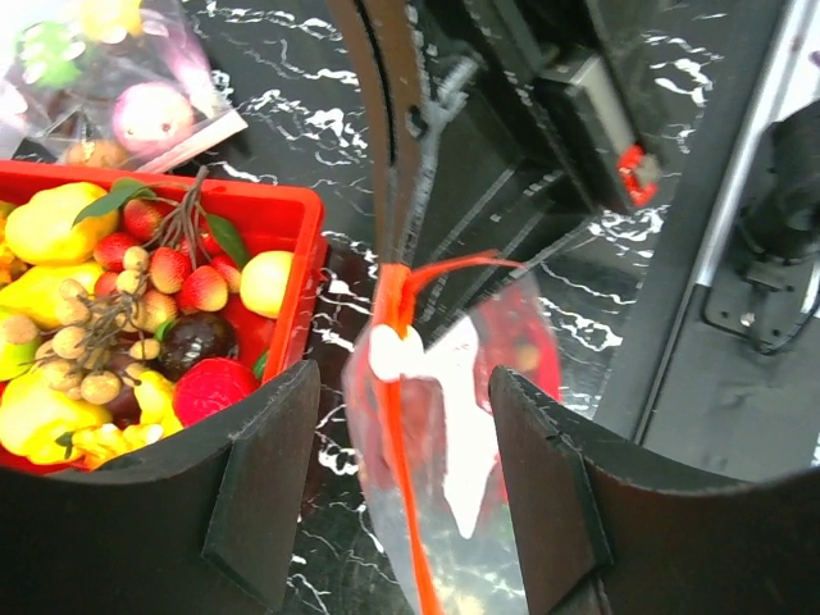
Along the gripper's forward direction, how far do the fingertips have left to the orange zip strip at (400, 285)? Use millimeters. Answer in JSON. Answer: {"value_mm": 16}
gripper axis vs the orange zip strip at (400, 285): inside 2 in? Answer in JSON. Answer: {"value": true}
